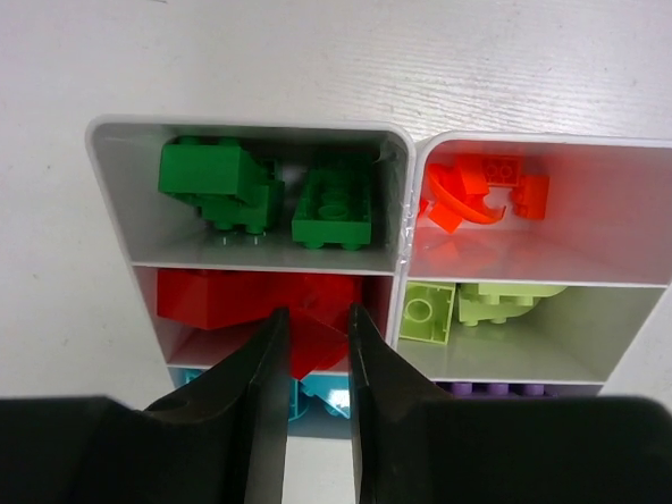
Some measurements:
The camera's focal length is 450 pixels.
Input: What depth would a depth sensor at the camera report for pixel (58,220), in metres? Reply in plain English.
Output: The camera is 0.27 meters from pixel (58,220).
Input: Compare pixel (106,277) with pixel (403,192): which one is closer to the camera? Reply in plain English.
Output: Pretty sure it's pixel (403,192).
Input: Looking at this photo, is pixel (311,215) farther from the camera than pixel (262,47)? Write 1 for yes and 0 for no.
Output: 0
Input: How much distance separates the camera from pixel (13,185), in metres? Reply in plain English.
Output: Close to 0.26 meters.
